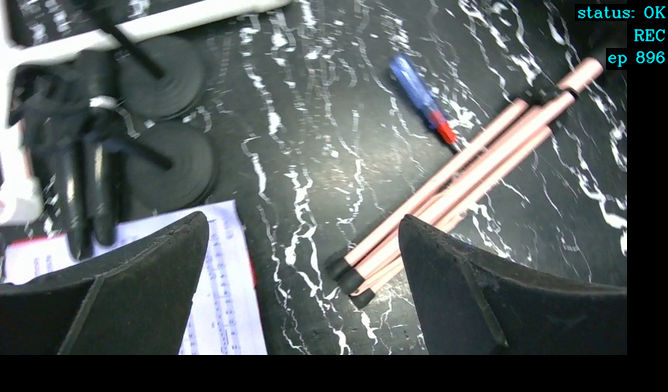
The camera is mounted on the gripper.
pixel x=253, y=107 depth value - 39.8 cm
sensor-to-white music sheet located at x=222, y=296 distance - 35.9 cm
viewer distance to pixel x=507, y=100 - 38.7 cm
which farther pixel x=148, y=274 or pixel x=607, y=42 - Pixel x=607, y=42
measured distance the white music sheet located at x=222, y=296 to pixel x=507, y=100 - 41.1 cm
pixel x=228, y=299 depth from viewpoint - 35.7 cm
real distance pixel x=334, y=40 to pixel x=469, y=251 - 37.0 cm
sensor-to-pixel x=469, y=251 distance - 9.6 cm
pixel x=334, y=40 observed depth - 40.7 cm
